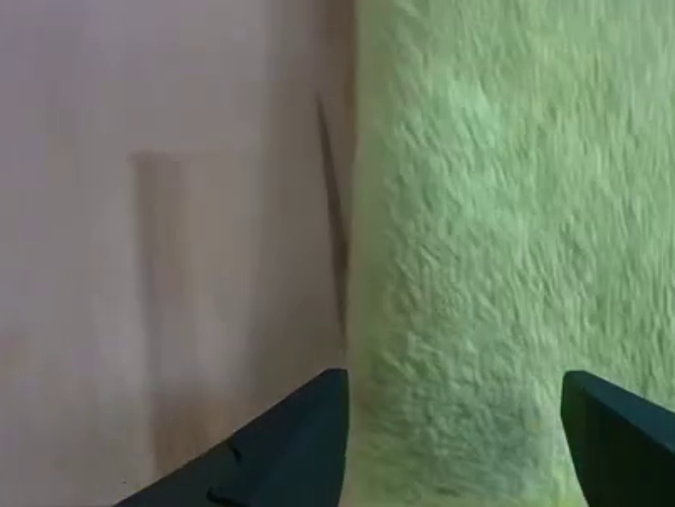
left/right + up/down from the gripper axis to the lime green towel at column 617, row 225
right by 37 millimeters and up by 26 millimeters
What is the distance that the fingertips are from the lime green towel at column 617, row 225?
57 millimeters
